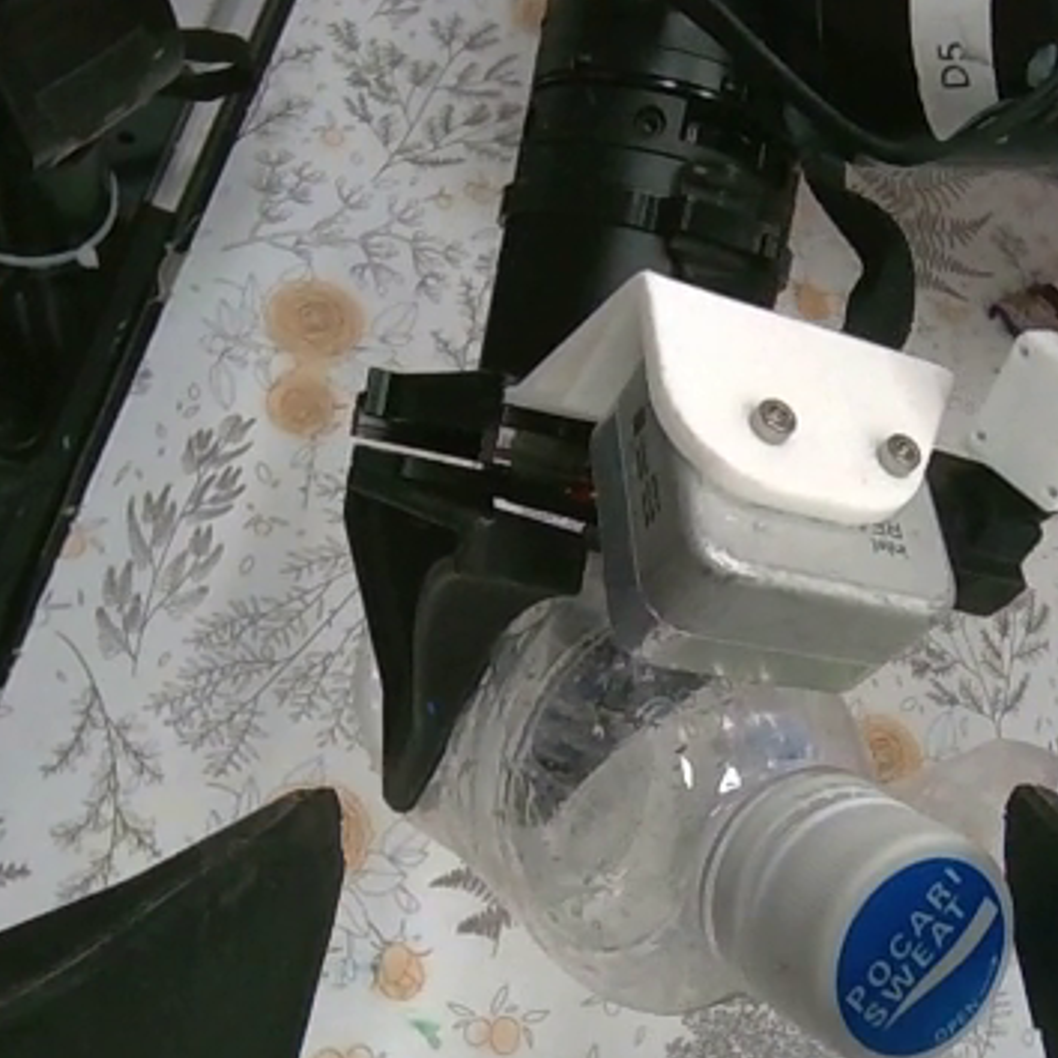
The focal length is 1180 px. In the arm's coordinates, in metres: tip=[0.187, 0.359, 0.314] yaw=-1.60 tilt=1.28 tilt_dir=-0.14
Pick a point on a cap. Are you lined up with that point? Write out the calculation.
Cap: at (862, 916)
Where the gripper would land if lowered vertically: (632, 844)
Error right in the image ≈ 0.015 m
Error up in the image ≈ -0.015 m
Image right, in the arm's axes = (cos(yaw), sin(yaw)) = (cos(-1.60), sin(-1.60)) = (-0.029, -1.000)
Image up, in the arm's axes = (-sin(yaw), cos(yaw)) = (1.000, -0.029)
Move = error right * image right + error up * image up = 0.015 * (-0.029, -1.000) + (-0.015) * (1.000, -0.029) = (-0.015, -0.015) m
Goal = tip + move = (0.187, 0.359) + (-0.015, -0.015) = (0.172, 0.344) m
Distance to move = sqrt((-0.015)^2 + (-0.015)^2) = 0.021 m
Lined up (within 0.02 m)? 0.021 >= 0.02, so no
